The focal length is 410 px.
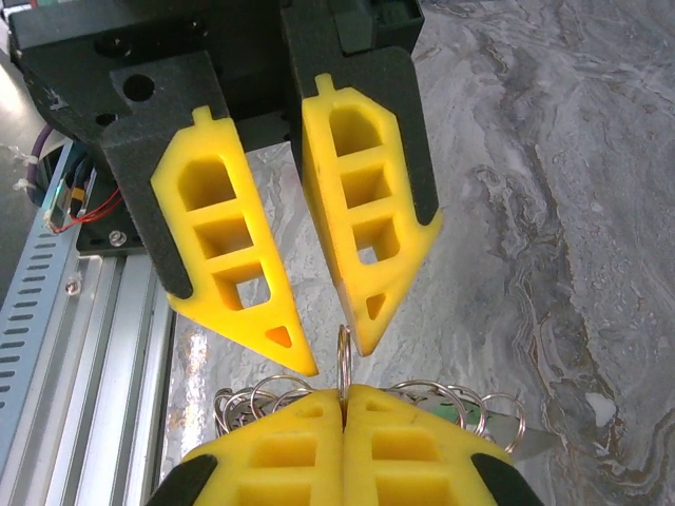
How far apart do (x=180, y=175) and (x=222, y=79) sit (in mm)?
32

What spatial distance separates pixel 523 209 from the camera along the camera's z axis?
365 millimetres

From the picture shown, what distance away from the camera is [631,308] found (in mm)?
313

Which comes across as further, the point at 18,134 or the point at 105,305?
the point at 18,134

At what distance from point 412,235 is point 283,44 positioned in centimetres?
5.5

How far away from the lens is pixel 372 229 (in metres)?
0.101

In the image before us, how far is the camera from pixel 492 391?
0.924ft

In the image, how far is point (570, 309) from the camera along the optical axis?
1.027 feet

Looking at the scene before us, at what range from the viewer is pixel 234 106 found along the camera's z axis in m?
0.119

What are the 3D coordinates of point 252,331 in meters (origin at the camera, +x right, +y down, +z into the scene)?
(-0.020, 0.018, 0.093)

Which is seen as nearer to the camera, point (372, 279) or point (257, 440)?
point (257, 440)

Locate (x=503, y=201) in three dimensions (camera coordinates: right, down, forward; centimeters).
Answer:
(14.8, -4.6, 37.0)

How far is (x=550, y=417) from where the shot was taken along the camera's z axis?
27.1 cm

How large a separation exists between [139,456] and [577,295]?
0.334 metres

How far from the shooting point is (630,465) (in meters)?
0.256

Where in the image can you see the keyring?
(345,353)

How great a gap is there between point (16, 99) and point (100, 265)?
10.44 inches

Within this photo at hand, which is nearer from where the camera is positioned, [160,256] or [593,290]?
[160,256]
